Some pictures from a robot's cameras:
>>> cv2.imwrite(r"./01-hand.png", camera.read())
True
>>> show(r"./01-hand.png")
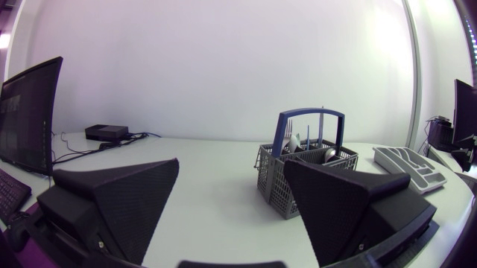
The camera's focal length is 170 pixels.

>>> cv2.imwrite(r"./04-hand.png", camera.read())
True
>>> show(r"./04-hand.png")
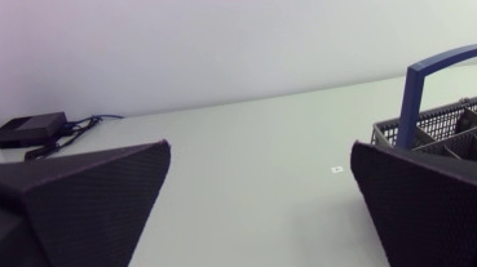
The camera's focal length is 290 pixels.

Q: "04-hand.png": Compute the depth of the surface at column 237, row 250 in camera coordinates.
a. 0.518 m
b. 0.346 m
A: b.
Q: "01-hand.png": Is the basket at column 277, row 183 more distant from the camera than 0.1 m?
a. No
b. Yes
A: b.
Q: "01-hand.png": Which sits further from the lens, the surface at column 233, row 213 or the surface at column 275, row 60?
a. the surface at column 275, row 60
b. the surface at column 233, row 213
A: a.
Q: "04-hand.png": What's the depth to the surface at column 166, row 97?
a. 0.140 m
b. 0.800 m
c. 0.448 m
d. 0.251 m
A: b.
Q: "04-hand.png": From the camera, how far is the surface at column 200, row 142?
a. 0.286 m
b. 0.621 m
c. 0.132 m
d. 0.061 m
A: b.
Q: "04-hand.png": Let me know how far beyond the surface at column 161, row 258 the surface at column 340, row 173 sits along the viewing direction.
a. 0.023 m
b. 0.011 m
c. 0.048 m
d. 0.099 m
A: d.
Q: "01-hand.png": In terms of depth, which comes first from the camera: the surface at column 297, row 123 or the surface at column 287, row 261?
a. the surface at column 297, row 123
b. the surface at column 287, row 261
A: b.
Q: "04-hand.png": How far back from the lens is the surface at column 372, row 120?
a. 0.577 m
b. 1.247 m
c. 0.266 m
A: a.
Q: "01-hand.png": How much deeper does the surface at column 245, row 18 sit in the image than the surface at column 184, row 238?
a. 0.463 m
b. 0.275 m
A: a.
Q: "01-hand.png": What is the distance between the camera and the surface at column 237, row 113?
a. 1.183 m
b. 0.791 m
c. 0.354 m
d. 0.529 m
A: b.
